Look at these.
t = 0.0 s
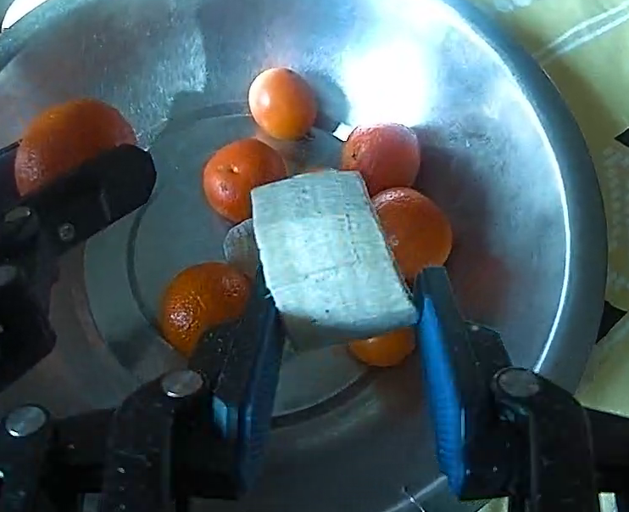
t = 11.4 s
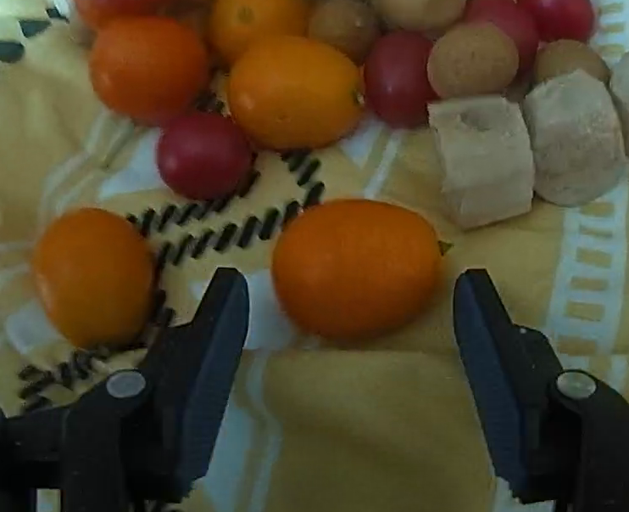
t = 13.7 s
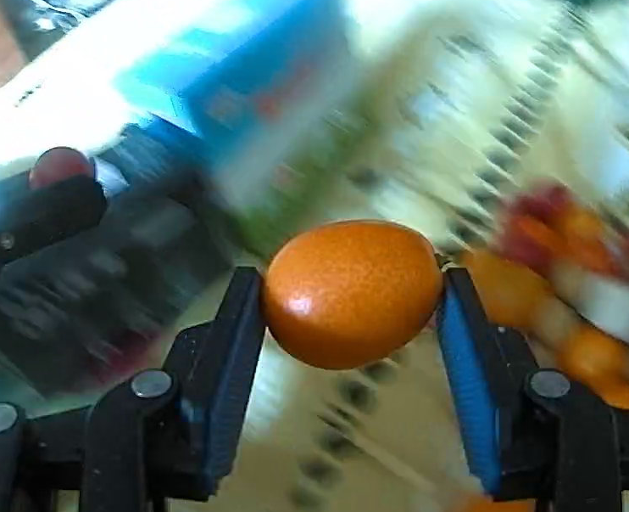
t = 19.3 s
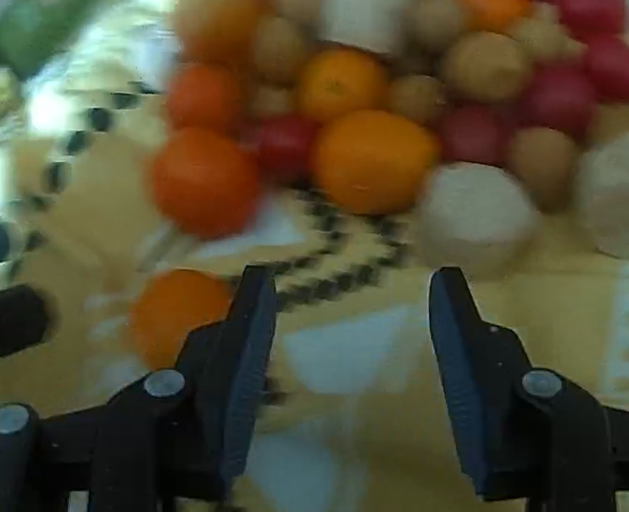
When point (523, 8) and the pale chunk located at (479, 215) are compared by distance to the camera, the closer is the pale chunk located at (479, 215).
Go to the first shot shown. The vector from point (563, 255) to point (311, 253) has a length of 0.11 m.
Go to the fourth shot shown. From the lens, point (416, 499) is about 0.12 m away.
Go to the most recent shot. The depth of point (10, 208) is 0.23 m.
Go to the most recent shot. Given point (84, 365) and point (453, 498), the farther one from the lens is point (84, 365).
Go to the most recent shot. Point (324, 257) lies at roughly 0.17 m from the camera.
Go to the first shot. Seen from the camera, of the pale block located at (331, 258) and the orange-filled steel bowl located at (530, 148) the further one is the orange-filled steel bowl.
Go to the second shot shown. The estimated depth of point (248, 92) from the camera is 0.15 m.
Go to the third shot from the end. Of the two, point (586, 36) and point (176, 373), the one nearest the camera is point (176, 373).
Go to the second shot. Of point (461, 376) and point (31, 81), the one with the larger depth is point (31, 81).
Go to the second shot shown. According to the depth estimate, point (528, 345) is 0.09 m from the camera.
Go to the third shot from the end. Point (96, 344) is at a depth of 0.13 m.
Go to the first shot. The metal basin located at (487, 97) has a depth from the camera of 0.22 m.
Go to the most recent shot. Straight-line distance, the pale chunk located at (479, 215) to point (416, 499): 0.08 m.
